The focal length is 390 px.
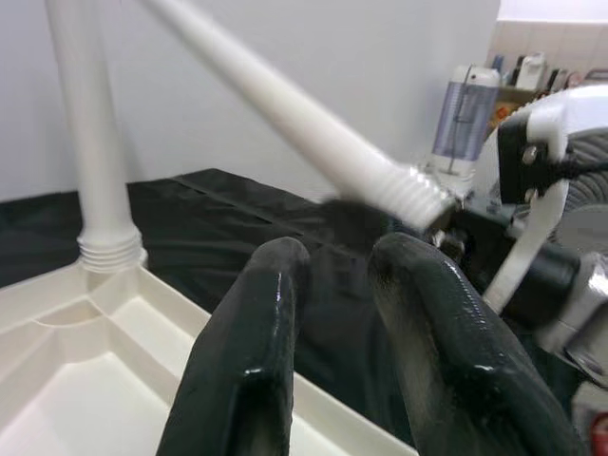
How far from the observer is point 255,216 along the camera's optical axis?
59.8cm

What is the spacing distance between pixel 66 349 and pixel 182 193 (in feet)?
1.35

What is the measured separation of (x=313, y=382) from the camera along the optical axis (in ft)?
0.95

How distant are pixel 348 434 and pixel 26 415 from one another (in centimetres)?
20.1

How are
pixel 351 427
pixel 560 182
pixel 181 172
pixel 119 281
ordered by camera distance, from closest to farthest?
pixel 560 182 < pixel 351 427 < pixel 119 281 < pixel 181 172

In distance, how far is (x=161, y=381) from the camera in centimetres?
26.6

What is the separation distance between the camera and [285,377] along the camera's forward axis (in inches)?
2.37

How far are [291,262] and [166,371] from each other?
226mm

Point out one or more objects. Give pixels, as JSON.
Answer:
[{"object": "held leg", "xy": [294, 114]}]

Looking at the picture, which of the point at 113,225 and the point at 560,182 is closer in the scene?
the point at 560,182

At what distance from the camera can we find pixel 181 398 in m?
0.06

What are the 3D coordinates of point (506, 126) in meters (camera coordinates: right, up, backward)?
(0.091, 0.047, -0.177)

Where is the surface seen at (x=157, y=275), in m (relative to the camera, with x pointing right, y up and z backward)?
(-0.161, -0.050, -0.413)

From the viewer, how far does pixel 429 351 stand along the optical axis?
0.06 meters

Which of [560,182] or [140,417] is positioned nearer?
[560,182]

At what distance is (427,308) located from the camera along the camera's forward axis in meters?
0.07

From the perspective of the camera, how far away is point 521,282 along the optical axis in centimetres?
19.3

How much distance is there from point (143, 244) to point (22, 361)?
0.753 ft
